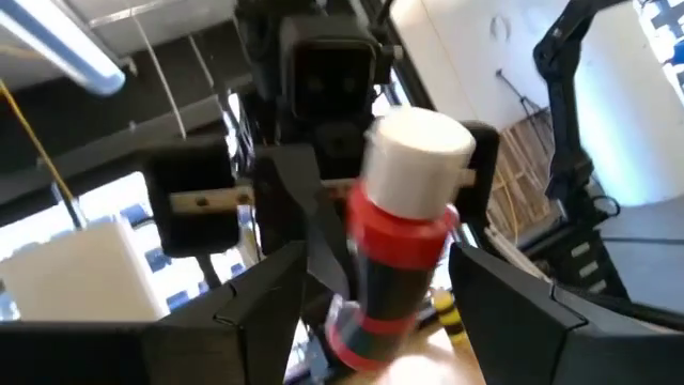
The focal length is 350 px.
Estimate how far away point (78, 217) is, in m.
2.853
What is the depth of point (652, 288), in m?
1.749
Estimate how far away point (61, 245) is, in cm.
44.6
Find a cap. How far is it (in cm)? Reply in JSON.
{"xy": [421, 144], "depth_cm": 8.5}
